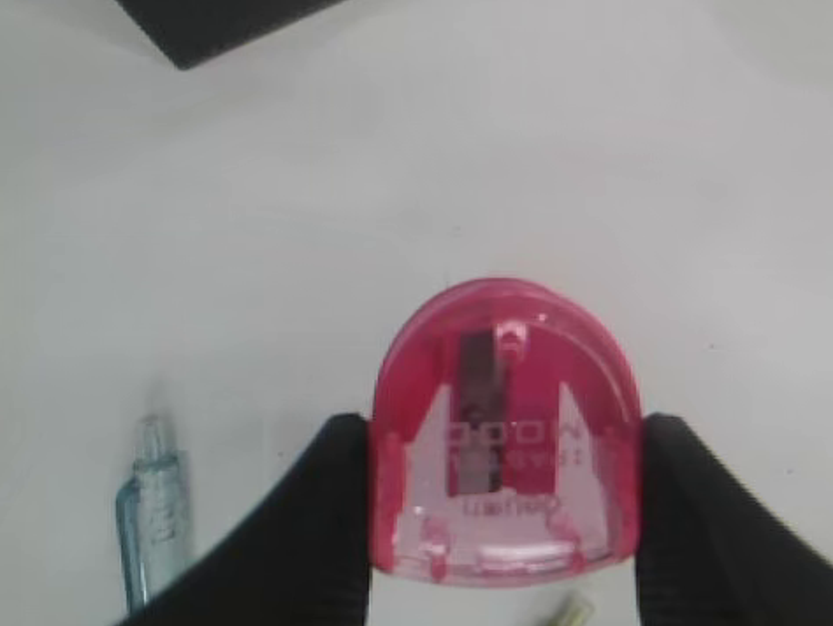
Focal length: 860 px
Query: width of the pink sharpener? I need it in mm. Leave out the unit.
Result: 36
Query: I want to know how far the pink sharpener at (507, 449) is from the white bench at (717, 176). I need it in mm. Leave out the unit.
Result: 155
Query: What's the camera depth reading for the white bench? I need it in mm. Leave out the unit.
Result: 250
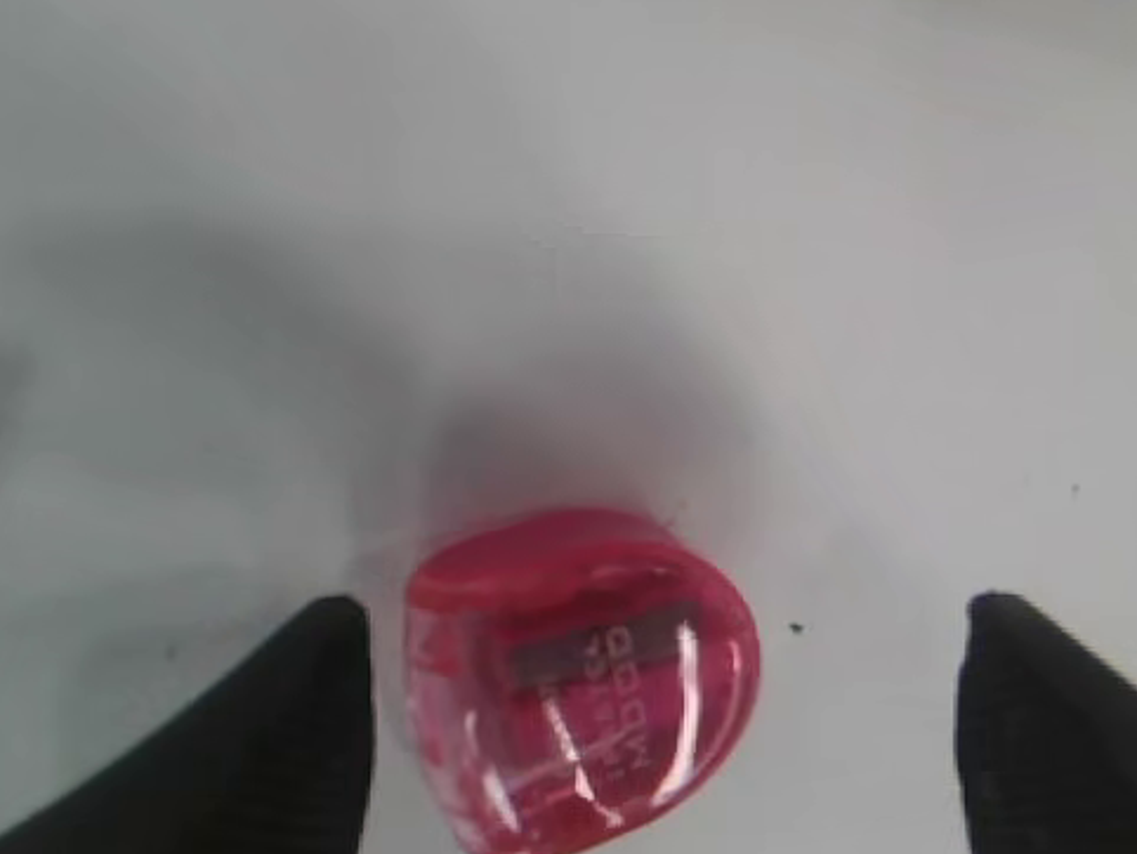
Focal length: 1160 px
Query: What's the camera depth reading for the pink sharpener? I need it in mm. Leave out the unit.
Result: 132
